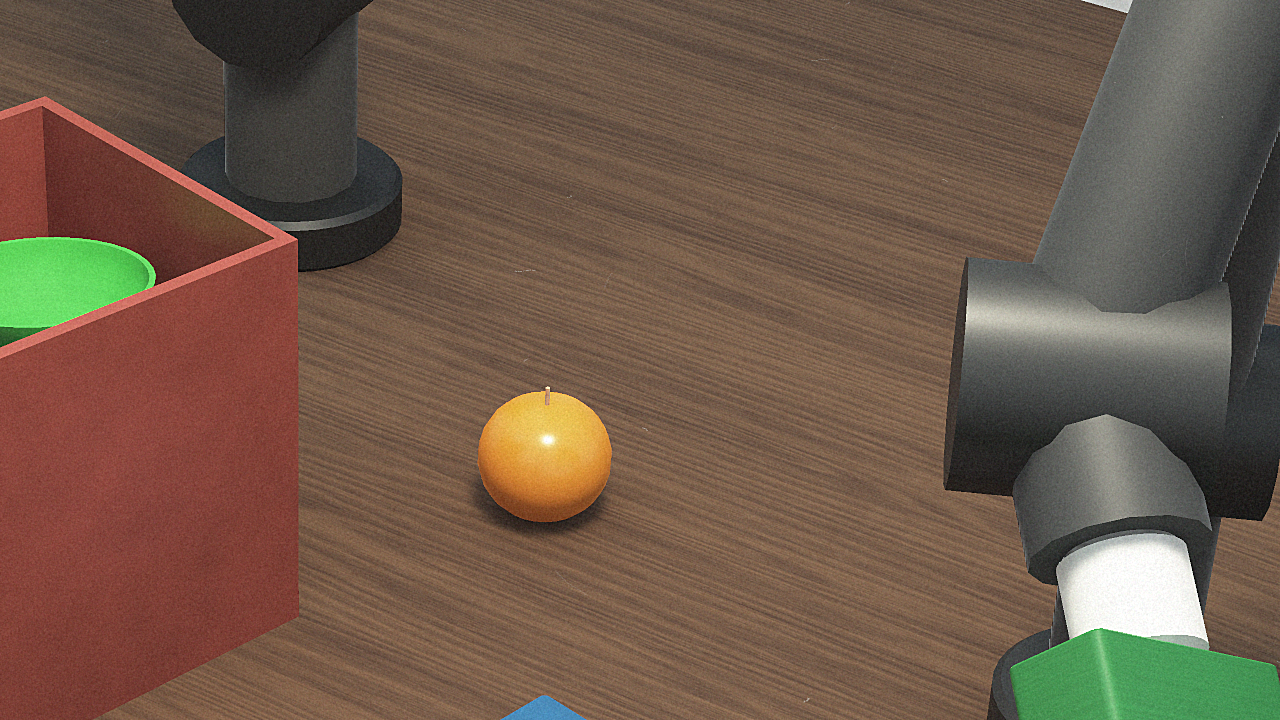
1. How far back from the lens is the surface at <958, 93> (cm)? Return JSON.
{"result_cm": 216}
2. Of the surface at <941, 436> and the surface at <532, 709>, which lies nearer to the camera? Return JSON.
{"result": "surface at <532, 709>"}
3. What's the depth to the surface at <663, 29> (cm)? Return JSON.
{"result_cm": 223}
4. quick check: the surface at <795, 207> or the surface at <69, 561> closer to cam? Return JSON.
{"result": "surface at <69, 561>"}
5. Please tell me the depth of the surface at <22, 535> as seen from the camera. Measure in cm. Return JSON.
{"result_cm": 142}
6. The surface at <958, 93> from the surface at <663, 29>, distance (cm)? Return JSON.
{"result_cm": 22}
